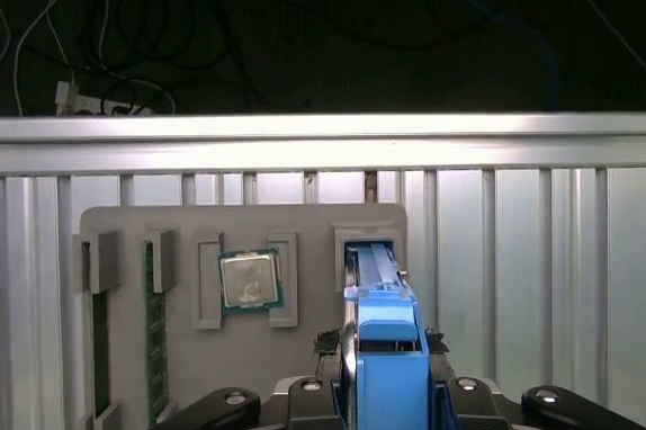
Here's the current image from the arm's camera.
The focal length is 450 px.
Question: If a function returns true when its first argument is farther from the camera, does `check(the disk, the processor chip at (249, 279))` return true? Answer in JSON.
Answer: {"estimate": "no"}

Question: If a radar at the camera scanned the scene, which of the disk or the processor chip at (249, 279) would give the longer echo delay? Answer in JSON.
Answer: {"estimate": "the processor chip"}

